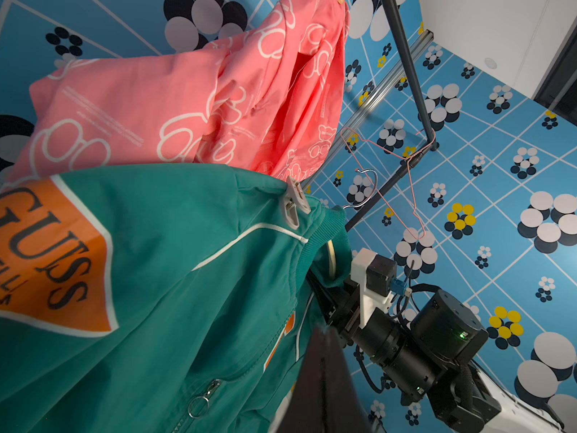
Query: Can you see whether the spot at x=497, y=281 or the spot at x=41, y=35 is farther from the camera?
Result: the spot at x=497, y=281
Query: How far is the spot at x=142, y=187 from where the picture was taken, in mm?
Result: 148 mm from the camera.
Query: I need the actual distance from the spot at x=497, y=281 to the spot at x=142, y=187, not the on-screen one. Measure in mm.
Result: Close to 807 mm.
Query: Determine the distance from the spot at x=160, y=397 to the spot at x=361, y=319. Measure in mm.
Result: Just about 212 mm.
Query: Estimate how far from the lens the spot at x=421, y=265 is. Measure in mm.
Result: 714 mm, roughly.
Query: What distance separates the spot at x=160, y=397 from the camera, in mm?
Result: I'd estimate 171 mm.
Query: What's the z-distance of the spot at x=378, y=418 from the camera, in mm?
Result: Depth: 748 mm.
